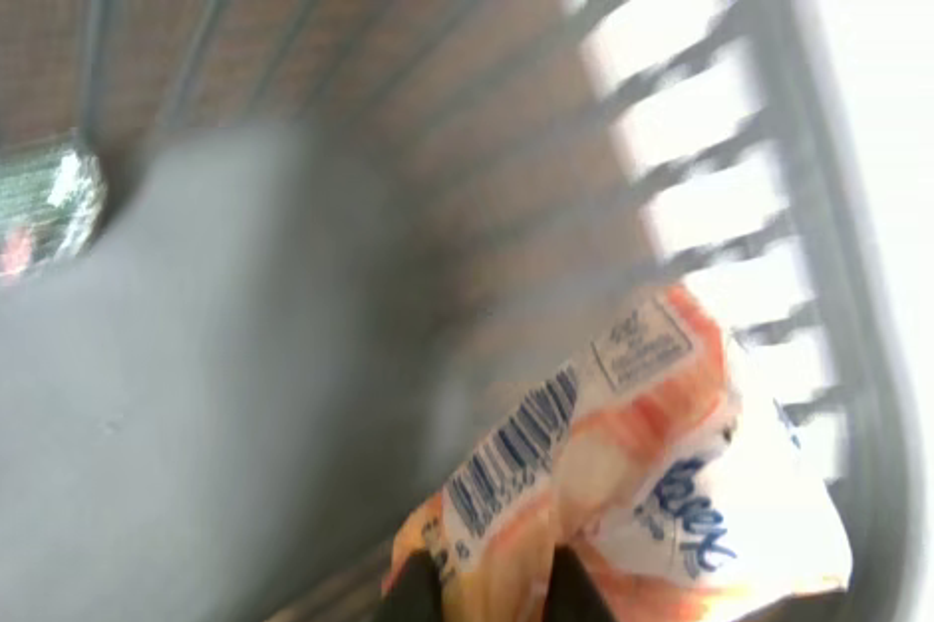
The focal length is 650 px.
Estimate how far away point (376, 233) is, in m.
0.38
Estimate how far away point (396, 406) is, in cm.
38.1
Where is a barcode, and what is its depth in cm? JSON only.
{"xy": [493, 477], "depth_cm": 8.8}
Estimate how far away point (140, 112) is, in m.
0.27
